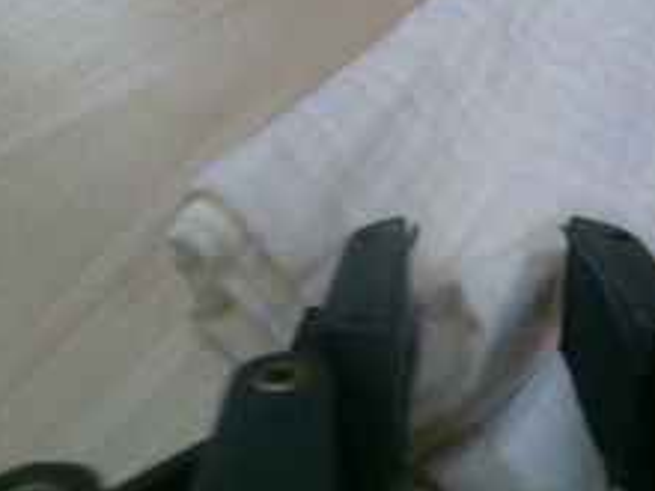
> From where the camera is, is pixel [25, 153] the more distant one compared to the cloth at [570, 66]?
yes
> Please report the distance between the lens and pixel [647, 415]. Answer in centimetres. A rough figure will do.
Estimated at 7 cm.
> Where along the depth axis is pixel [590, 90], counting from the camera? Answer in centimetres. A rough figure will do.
About 12 cm.
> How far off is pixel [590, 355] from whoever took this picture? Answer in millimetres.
Approximately 83 mm.
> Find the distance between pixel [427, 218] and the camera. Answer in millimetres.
Depth: 103 mm.
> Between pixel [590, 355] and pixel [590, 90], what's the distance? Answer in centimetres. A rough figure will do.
My estimate is 6 cm.
